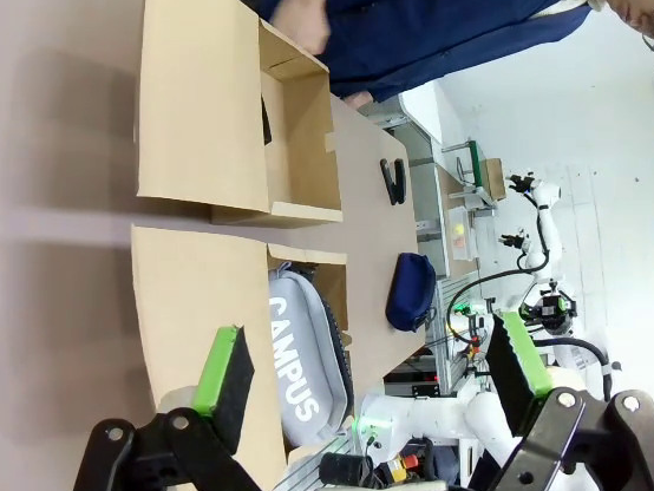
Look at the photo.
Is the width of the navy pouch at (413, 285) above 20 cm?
Nope.
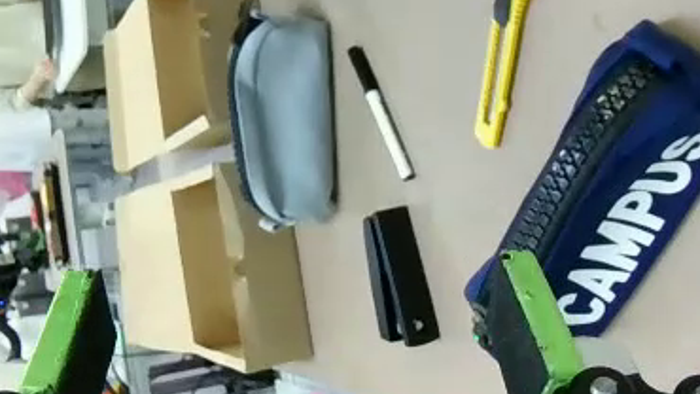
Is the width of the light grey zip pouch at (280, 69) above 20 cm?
Nope.
